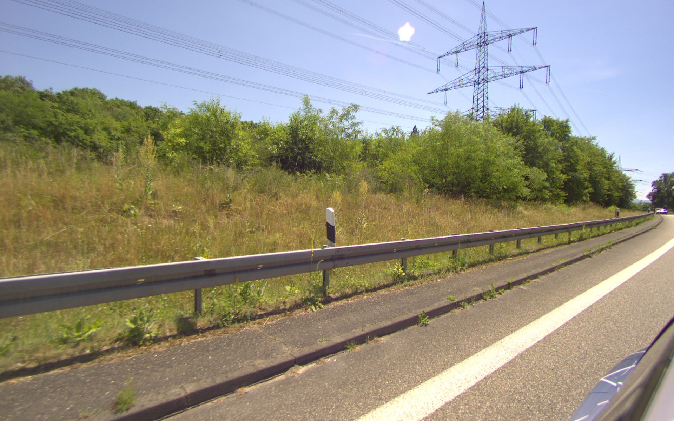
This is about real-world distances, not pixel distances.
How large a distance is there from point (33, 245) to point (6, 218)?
2.53 ft

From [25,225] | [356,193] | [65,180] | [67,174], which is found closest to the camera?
[25,225]

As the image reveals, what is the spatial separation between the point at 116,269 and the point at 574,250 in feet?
40.0

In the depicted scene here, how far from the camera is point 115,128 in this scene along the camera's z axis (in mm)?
49204

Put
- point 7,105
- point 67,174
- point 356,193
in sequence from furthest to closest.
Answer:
point 7,105 → point 356,193 → point 67,174

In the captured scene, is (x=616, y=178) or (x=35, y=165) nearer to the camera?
(x=35, y=165)

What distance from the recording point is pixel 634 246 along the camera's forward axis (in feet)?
43.9

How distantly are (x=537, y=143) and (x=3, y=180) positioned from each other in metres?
36.3

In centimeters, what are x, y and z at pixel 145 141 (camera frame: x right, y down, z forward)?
(-443, -147, 824)

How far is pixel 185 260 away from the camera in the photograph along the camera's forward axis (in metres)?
6.27

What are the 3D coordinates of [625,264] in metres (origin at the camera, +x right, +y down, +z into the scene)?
(7.76, 1.47, 9.23)

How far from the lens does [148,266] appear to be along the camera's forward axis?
19.1ft

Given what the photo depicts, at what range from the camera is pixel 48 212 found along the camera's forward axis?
6520mm

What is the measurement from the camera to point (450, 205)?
16390 millimetres

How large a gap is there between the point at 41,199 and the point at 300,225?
549 cm

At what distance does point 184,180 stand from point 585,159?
59.6m

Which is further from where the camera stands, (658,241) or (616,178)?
(616,178)

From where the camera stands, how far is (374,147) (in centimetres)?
2196

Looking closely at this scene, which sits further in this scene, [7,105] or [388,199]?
[7,105]

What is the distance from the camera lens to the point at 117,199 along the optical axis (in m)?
7.57

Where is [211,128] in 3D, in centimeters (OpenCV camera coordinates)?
(-488, -303, 1410)

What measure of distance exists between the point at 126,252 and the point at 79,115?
47.8 meters

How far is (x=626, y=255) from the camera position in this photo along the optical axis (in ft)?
35.4
